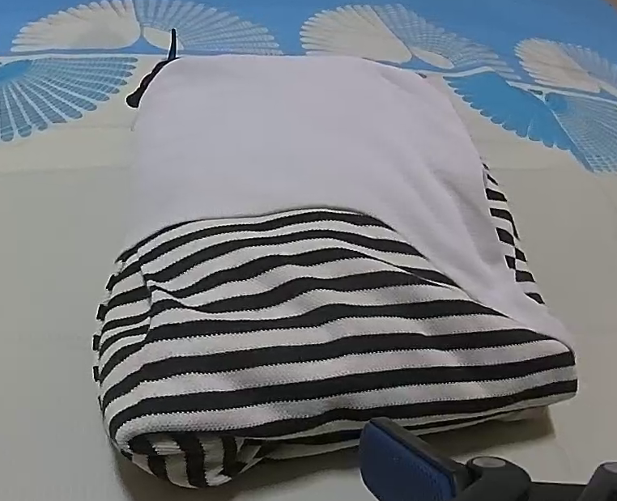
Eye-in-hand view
[request] camera to the point at (171, 44) distance pls
1) 1219 millimeters
2) 5397 millimeters
3) 579 millimeters
4) 2565 millimeters
[reply] 3) 579 millimeters
[request] Which is farther from the spot the photo was taken from, the point at (467, 80) or the point at (159, 127)?
1) the point at (159, 127)
2) the point at (467, 80)
[reply] 2) the point at (467, 80)
[request] Which one is deeper in the image, the point at (566, 6) or the point at (247, 163)?
1) the point at (566, 6)
2) the point at (247, 163)
[reply] 1) the point at (566, 6)
[request] How far into the scene is the point at (98, 201), counting from the camera?
1) 761 millimeters
2) 188 millimeters
3) 1529 millimeters
4) 379 millimeters
[reply] 4) 379 millimeters
[request] How far back from the lens is the point at (85, 185)?
1) 388 millimeters
2) 219 millimeters
[reply] 1) 388 millimeters
